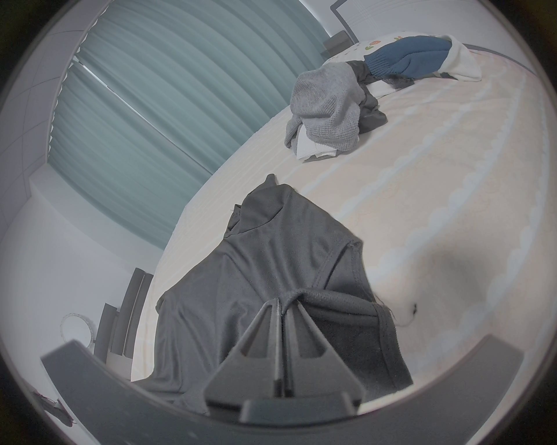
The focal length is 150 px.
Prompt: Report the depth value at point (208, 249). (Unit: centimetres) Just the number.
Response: 34.8

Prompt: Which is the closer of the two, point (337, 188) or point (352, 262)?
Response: point (352, 262)

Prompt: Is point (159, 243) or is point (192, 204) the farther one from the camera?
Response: point (159, 243)

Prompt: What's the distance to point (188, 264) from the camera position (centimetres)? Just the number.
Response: 39.6

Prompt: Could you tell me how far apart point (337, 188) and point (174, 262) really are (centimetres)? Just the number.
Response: 63.7

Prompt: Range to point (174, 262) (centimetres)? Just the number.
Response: 52.5

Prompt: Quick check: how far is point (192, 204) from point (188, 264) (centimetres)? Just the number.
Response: 73.7

